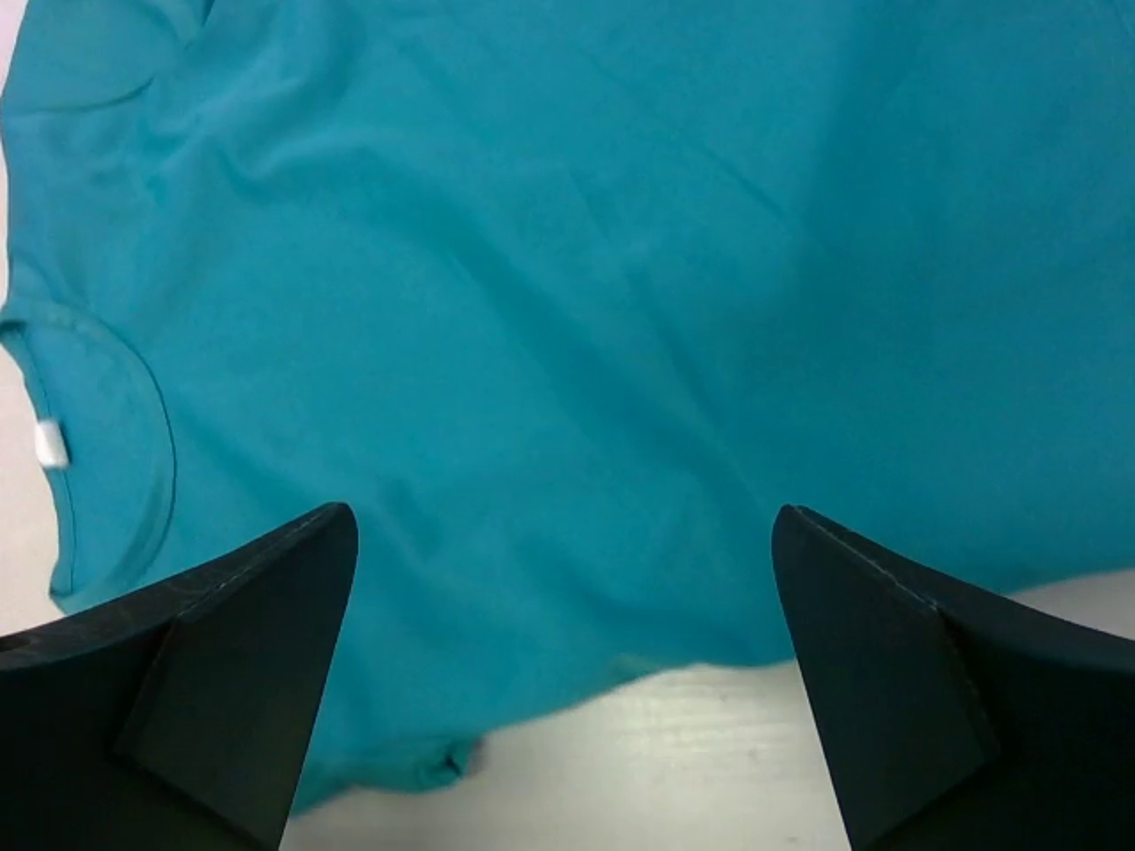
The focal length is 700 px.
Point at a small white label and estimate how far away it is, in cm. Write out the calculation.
Position in the image: (54, 456)
Endpoints: (46, 421), (54, 468)
Size in pixels = sqrt((54 - 46)^2 + (468 - 421)^2) = 48 px
Actual size ≈ 2.7 cm
Depth = focal length * actual size / size in pixels = 700 * 2.7 / 48 = 39.4 cm
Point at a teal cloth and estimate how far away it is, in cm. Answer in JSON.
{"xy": [561, 284], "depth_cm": 31.3}
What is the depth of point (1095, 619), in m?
0.245
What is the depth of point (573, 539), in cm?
30.0
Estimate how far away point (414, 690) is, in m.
0.315
